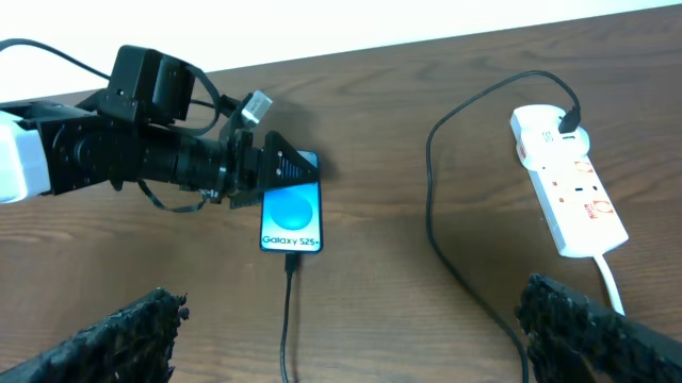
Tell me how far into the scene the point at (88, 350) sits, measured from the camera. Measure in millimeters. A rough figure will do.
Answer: 66 millimetres.
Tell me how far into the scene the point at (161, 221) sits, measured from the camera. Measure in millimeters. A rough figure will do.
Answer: 510 millimetres.
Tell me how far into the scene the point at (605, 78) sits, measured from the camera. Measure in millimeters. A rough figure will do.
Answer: 498 millimetres.
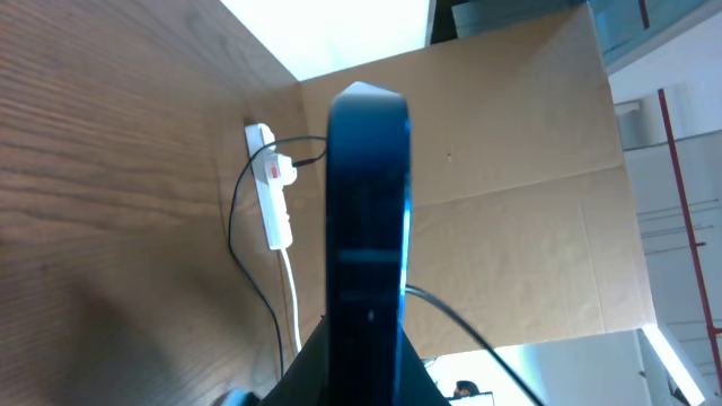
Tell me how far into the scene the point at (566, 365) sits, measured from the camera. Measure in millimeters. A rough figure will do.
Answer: 3029 millimetres.
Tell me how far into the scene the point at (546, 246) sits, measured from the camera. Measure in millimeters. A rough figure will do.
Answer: 925 millimetres.
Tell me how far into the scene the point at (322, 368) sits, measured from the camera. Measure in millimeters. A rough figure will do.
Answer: 65 millimetres.
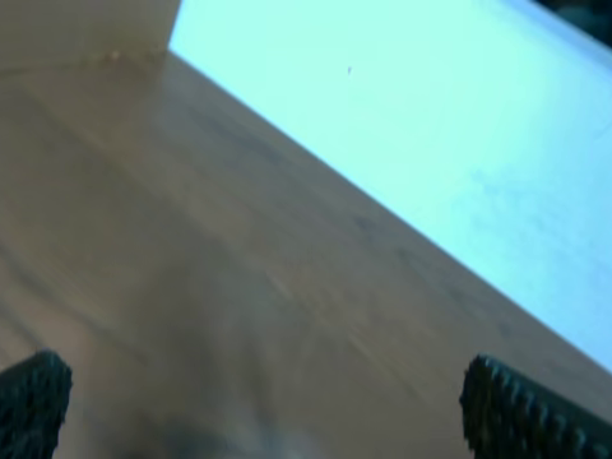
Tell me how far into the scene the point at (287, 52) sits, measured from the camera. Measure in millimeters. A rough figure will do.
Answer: 727 millimetres.
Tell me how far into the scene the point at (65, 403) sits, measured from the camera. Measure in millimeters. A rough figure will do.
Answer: 90 millimetres.
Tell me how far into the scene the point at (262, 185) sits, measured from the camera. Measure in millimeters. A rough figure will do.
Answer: 641 millimetres.
